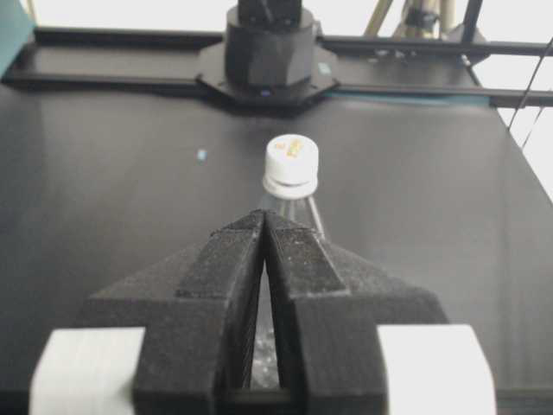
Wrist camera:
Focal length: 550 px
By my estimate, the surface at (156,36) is 77.7 centimeters from the camera.
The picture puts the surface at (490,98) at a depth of 68.6 centimeters.
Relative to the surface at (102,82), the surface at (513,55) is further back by 10.3 centimeters.
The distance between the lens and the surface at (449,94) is 69.2 centimeters.
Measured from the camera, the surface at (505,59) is 79.0 centimeters away.
